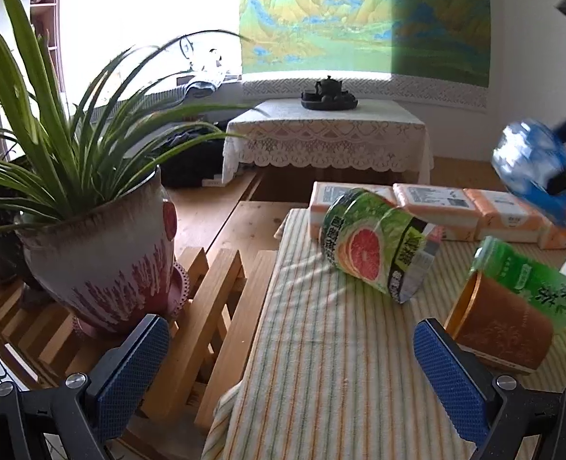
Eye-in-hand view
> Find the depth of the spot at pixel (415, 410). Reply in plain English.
The spot at pixel (415, 410) is at a depth of 171 millimetres.
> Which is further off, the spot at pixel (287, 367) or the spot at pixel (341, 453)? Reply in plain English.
Of the two, the spot at pixel (287, 367) and the spot at pixel (341, 453), the farther is the spot at pixel (287, 367).
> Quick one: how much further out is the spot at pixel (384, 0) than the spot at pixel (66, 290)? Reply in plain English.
Relative to the camera, the spot at pixel (384, 0) is deeper than the spot at pixel (66, 290) by 988 millimetres.
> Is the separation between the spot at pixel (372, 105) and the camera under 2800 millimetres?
yes
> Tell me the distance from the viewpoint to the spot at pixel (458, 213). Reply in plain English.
Seen from the camera, the spot at pixel (458, 213) lies at a depth of 330 millimetres.
